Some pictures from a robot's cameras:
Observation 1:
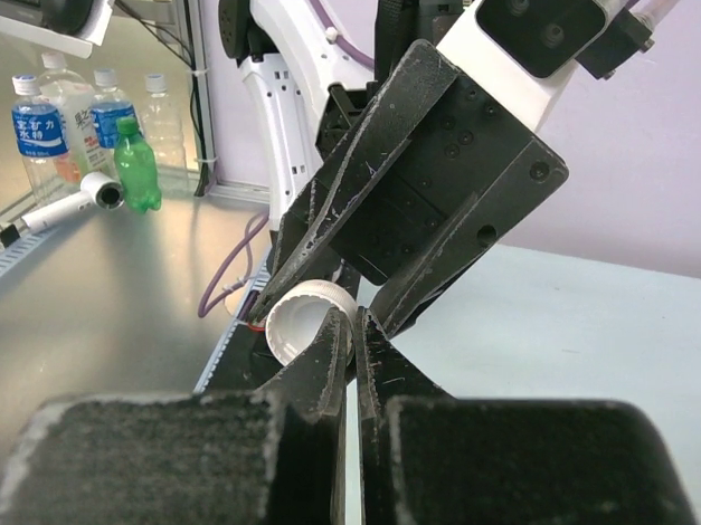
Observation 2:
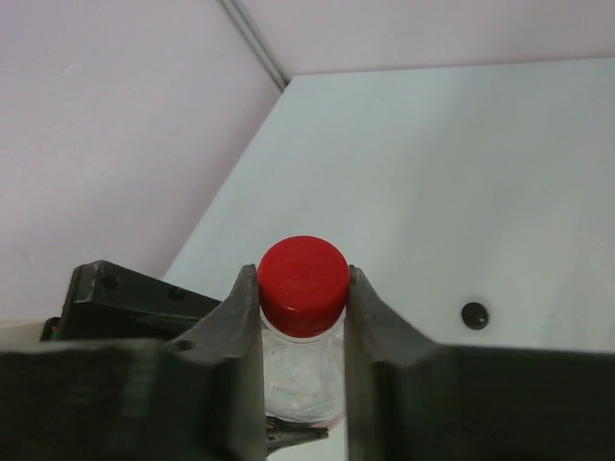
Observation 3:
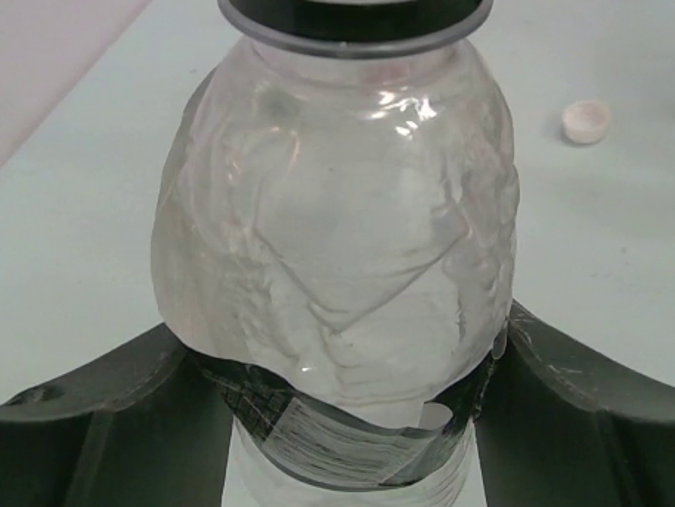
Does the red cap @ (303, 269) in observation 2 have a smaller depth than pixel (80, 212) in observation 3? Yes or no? Yes
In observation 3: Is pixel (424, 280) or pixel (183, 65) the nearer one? Pixel (424, 280)
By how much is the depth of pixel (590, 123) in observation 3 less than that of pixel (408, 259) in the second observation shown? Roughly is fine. 103 mm
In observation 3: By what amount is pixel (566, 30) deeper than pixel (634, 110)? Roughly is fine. Approximately 68 mm
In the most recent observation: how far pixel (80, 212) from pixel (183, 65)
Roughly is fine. Approximately 209 mm
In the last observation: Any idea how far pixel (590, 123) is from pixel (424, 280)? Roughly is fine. Approximately 381 mm
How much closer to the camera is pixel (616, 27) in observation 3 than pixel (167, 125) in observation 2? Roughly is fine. 281 mm
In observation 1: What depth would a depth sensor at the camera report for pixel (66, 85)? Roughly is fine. Approximately 696 mm
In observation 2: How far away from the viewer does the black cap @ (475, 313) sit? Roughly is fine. Approximately 424 mm
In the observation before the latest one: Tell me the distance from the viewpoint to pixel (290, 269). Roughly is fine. Approximately 120 mm
